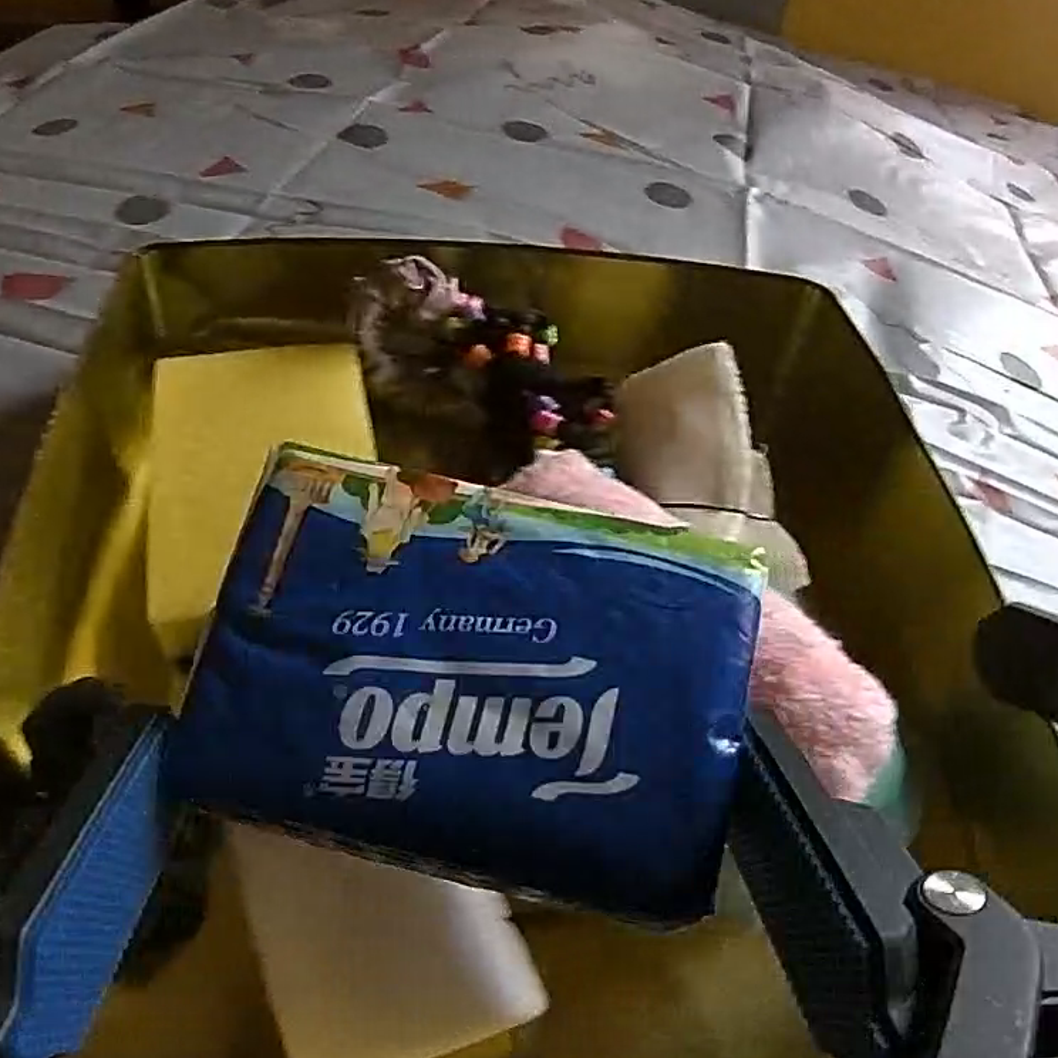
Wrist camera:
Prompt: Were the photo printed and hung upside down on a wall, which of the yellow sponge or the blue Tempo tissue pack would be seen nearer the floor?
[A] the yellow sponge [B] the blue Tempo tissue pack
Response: A

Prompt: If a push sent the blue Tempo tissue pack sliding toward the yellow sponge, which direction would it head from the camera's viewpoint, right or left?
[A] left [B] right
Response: A

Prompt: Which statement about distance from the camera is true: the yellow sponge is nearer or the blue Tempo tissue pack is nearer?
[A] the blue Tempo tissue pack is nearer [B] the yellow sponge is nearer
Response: A

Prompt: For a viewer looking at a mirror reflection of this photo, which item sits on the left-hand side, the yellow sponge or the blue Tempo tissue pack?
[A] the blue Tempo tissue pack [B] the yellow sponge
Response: A

